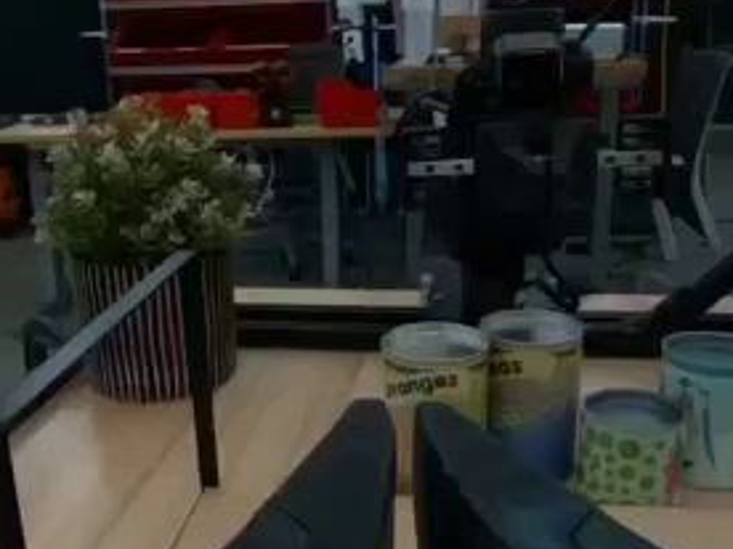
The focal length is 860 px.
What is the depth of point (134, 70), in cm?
377.2
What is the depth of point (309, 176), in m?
3.51
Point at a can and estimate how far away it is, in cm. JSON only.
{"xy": [535, 335], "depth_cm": 55.1}
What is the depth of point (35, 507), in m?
0.54
